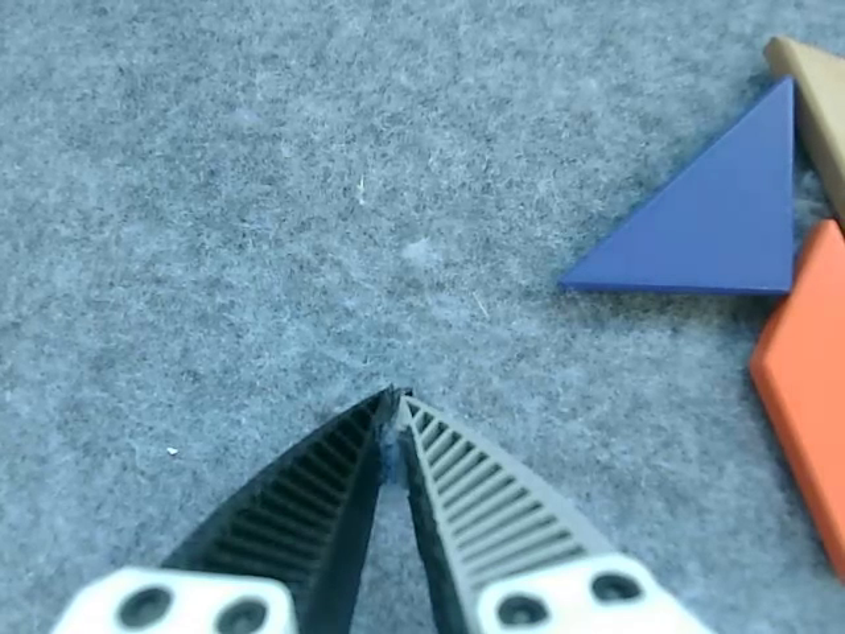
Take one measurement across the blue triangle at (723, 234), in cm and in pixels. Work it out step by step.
Actual size ≈ 3.2 cm
Opposite edges: (673, 178), (776, 293)
Size in pixels = sqrt((776 - 673)^2 + (293 - 178)^2) = 154 px
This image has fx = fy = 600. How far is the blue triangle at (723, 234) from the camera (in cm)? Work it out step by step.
Distance from the camera = focal length * actual size / size in pixels = 600 * 3.2 / 154 = 12.5 cm
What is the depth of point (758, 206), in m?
0.125
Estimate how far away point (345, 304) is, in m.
0.145
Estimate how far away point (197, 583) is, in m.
0.076
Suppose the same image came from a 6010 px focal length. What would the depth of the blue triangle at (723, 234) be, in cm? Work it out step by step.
Distance from the camera = focal length * actual size / size in pixels = 6010 * 3.2 / 154 = 124.9 cm
